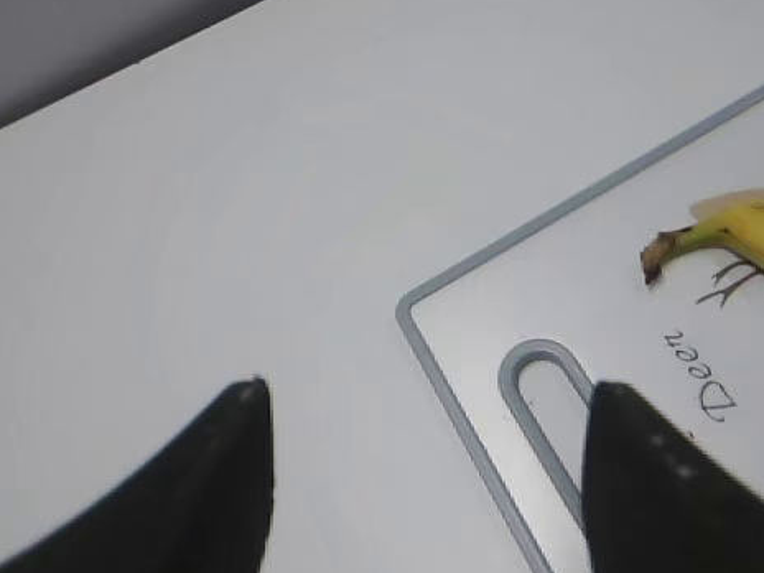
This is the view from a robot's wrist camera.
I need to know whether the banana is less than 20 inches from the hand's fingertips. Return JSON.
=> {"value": true}
